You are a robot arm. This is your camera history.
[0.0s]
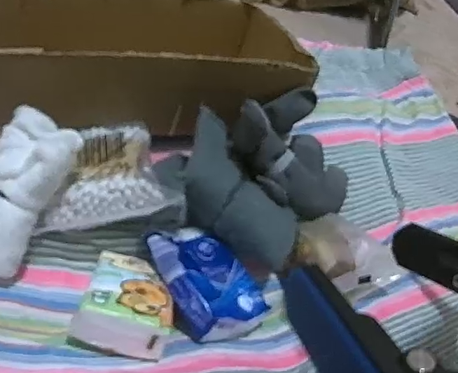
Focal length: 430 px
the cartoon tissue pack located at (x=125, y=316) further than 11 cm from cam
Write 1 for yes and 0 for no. 1
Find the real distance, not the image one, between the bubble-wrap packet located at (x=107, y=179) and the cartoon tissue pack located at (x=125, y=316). around 8 cm
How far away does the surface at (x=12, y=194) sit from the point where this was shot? around 20 cm
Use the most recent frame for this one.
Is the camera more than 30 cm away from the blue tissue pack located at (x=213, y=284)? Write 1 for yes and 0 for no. 0
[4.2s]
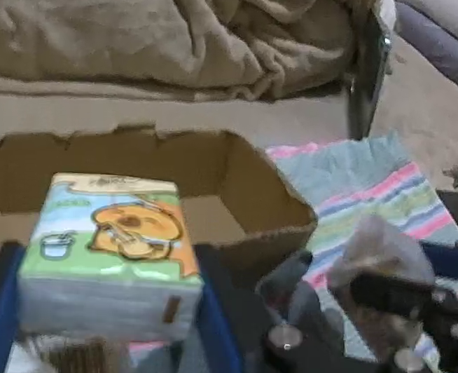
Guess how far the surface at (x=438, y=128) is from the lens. around 81 cm
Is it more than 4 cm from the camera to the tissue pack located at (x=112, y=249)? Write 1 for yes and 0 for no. 1
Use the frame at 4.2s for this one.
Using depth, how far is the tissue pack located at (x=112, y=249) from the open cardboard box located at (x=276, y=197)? around 23 cm
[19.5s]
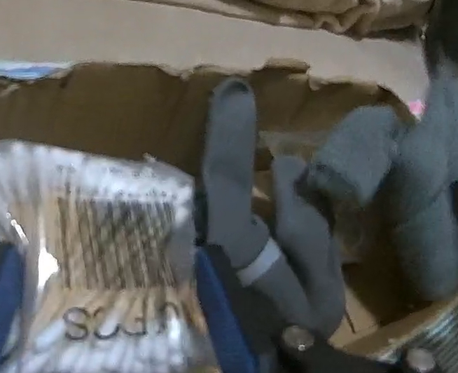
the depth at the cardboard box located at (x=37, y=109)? around 15 cm
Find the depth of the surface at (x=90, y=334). around 10 cm
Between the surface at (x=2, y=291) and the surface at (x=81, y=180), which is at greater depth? the surface at (x=81, y=180)
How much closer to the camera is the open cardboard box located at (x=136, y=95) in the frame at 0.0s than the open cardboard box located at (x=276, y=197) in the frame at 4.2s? 7 cm
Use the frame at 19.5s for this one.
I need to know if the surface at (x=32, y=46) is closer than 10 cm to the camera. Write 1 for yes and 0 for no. 0
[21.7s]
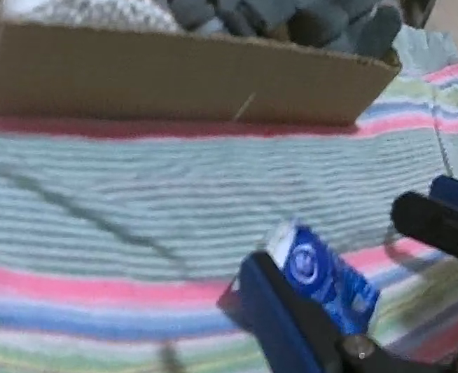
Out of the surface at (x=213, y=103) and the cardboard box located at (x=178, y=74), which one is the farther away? the surface at (x=213, y=103)
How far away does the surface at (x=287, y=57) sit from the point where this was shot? around 22 cm
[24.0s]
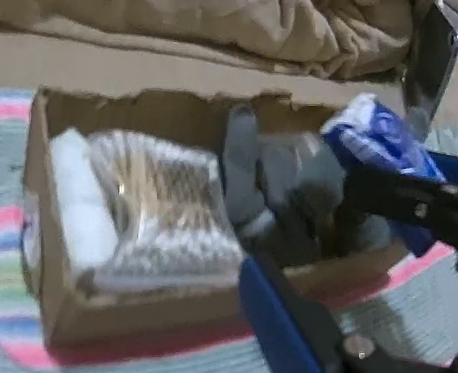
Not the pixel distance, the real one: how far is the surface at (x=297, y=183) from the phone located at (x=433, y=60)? around 49 cm
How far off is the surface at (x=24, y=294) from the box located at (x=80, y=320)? around 6 cm
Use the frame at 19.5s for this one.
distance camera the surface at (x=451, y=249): around 19 cm
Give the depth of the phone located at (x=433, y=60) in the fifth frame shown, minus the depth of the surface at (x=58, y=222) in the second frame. 50 cm
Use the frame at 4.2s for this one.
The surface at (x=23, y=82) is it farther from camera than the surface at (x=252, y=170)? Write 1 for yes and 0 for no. 1
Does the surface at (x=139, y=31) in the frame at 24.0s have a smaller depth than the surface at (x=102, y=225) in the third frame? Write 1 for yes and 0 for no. 0
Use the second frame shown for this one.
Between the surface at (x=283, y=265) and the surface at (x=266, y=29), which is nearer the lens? the surface at (x=283, y=265)
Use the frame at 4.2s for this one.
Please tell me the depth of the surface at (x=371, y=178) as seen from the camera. around 52 cm
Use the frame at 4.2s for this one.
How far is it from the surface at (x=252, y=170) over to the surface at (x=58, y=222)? around 25 cm
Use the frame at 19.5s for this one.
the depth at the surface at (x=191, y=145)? around 20 cm
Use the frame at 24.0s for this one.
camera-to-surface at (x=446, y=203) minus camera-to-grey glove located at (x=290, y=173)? around -13 cm
